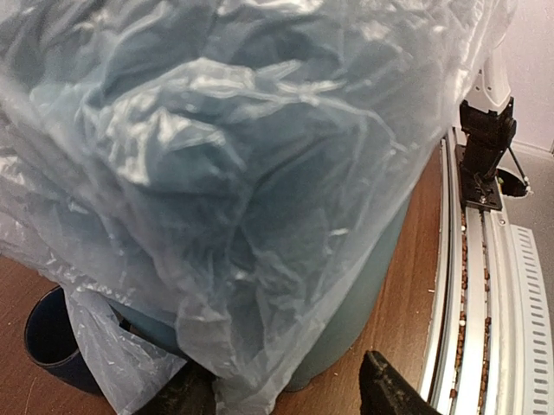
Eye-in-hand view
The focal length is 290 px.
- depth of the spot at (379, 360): 8 centimeters
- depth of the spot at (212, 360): 8 centimeters
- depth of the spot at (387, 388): 7 centimeters
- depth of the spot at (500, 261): 29 centimeters
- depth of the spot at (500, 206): 36 centimeters
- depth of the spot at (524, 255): 29 centimeters
